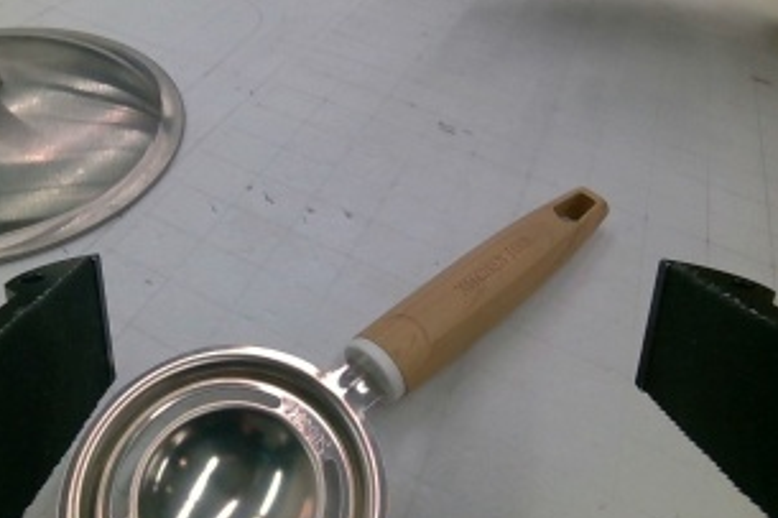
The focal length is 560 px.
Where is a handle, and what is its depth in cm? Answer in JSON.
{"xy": [480, 279], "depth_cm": 16.6}
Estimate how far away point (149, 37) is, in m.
0.277
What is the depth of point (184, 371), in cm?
14.5
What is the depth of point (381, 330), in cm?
15.1
